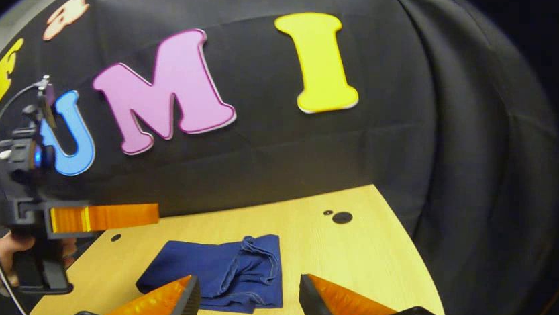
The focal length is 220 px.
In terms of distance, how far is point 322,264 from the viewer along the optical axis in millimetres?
386

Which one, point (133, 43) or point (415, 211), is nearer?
point (133, 43)

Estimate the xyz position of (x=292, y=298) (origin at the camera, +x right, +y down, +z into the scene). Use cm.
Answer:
(3.7, 28.8, 31.3)

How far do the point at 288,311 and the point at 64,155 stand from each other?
90.2 cm

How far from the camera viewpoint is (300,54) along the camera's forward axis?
465mm

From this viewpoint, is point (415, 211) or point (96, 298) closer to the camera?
point (96, 298)

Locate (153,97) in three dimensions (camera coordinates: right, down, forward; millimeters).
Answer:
(-321, -193, 478)

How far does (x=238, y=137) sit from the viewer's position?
0.54m

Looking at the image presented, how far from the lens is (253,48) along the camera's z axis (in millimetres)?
458

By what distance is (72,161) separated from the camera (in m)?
0.50

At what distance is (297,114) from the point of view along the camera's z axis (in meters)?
0.52

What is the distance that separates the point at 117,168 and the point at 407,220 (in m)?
1.02

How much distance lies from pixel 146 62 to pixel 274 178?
51.5 centimetres

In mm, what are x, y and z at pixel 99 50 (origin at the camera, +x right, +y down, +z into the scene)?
(-512, -413, 401)

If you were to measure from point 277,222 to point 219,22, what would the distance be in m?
0.62

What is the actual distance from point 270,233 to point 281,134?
286 millimetres

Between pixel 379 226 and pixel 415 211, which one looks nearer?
pixel 379 226

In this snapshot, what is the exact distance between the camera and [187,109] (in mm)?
499

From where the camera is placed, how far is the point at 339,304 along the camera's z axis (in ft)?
0.30

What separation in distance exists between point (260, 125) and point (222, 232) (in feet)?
1.15

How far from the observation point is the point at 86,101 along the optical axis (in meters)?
0.45
